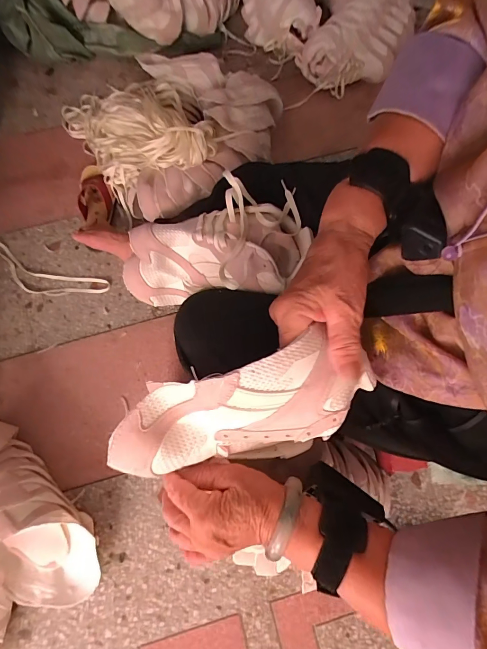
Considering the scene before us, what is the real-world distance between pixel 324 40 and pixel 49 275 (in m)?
0.940

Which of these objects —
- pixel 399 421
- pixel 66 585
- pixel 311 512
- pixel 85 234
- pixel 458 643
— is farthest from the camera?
pixel 85 234

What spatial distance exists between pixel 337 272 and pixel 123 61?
1206 mm

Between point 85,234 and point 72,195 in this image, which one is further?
point 72,195

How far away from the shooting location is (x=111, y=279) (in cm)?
85.3

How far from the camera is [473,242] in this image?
0.225m

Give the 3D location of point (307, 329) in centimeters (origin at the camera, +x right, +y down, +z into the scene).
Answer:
(4.6, 0.4, 25.7)

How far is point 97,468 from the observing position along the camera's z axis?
2.378 ft

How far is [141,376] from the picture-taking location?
78.6 centimetres

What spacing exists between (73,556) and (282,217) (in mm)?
688

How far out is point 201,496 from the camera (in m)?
0.291

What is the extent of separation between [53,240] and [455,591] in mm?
974

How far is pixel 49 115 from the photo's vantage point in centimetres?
101.0

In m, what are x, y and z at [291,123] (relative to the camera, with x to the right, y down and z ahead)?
(0.141, -0.598, 1.054)

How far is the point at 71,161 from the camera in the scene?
938mm

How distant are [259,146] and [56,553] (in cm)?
95.1

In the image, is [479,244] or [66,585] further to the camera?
[66,585]

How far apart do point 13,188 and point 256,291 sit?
0.809m

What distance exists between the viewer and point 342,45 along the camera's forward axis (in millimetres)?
902

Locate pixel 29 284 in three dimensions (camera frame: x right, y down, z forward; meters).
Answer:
(-0.516, -0.096, 0.854)

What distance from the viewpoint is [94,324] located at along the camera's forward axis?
2.684 ft

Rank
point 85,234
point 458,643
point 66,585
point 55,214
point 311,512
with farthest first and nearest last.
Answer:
point 55,214
point 85,234
point 66,585
point 311,512
point 458,643

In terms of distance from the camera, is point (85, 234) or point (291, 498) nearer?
point (291, 498)
